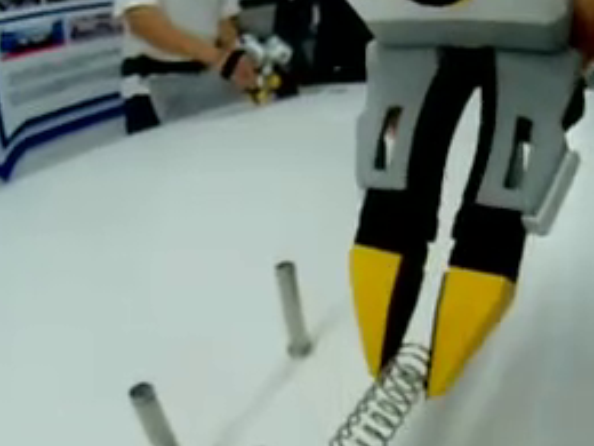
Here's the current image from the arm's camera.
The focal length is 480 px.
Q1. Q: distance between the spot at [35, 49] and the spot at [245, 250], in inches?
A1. 84.7

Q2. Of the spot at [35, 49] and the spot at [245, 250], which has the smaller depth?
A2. spot at [245, 250]

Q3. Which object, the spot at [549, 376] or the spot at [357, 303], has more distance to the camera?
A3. spot at [549, 376]

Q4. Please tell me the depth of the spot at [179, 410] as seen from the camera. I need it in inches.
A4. 9.8

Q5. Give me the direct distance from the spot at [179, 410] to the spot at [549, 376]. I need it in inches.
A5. 8.1

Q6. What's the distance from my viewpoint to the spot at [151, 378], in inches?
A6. 11.0

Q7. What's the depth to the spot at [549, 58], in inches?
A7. 5.7

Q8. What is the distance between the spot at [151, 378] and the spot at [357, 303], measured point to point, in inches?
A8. 6.7

